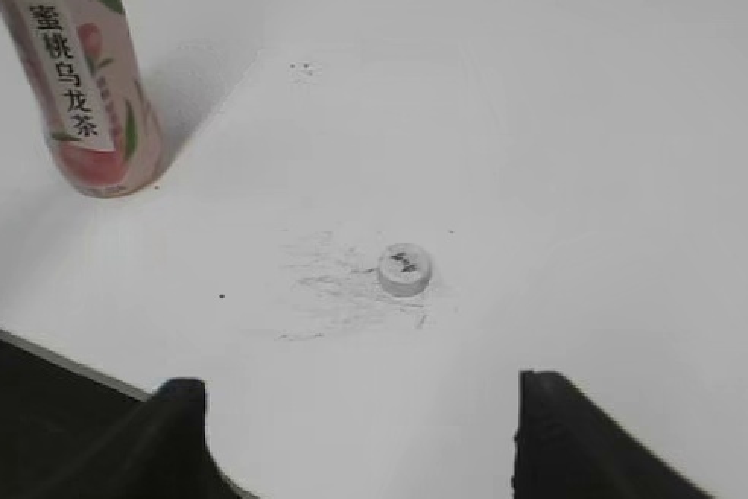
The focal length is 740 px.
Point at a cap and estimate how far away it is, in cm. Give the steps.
Location: (405, 268)
Edges: (376, 270), (431, 270)
Size in the image = 431 - 376 = 55 px
Physical size ≈ 3.0 cm
Distance from the camera = focal length · physical size / size in the image = 740 · 3.0 / 55 = 40.4 cm
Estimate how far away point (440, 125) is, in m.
0.493
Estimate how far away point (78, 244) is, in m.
0.429
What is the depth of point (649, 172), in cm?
47.2
